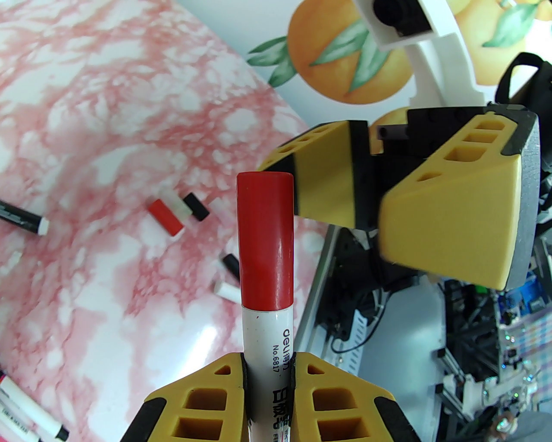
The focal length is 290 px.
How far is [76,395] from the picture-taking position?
15.2 cm

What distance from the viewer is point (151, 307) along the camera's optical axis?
9.22 inches

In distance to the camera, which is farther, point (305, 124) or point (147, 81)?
point (305, 124)

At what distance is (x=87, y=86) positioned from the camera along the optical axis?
263mm

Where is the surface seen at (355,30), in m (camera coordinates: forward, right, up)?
(0.459, 0.175, 0.379)

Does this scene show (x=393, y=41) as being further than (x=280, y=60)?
No

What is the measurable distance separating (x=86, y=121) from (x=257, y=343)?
0.963ft

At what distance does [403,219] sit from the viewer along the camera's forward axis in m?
0.062

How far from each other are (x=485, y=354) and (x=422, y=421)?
2947 millimetres

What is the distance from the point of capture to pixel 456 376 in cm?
63.8

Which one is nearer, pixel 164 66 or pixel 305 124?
pixel 164 66

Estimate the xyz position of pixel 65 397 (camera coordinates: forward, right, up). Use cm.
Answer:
(14.5, -15.5, -13.4)

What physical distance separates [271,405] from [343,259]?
0.383 m

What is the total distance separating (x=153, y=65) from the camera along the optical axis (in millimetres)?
351

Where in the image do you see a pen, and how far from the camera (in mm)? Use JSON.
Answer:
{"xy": [268, 348], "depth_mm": 78}

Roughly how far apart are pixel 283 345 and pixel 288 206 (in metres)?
0.040

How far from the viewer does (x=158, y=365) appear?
21.3 cm

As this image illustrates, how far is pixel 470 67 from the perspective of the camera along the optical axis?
10.1 cm
